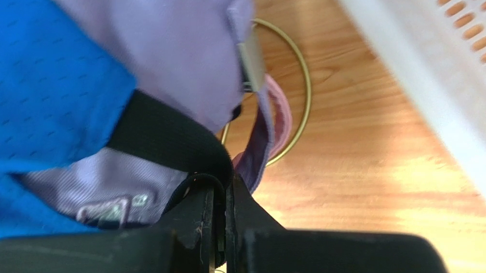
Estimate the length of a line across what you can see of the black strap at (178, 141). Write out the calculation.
True size: about 2.0 cm
Opposite edges: (166, 166), (190, 119)
Size in pixels = sqrt((190 - 166)^2 + (166 - 119)^2) = 53 px
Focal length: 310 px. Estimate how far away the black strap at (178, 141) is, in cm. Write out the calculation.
Distance from the camera = focal length * true size / size in pixels = 310 * 2.0 / 53 = 11.7 cm
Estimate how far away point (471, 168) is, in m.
0.132
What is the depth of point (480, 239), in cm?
21.8
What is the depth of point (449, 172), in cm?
22.2
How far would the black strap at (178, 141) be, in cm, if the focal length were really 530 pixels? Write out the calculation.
Distance from the camera = focal length * true size / size in pixels = 530 * 2.0 / 53 = 20.0 cm
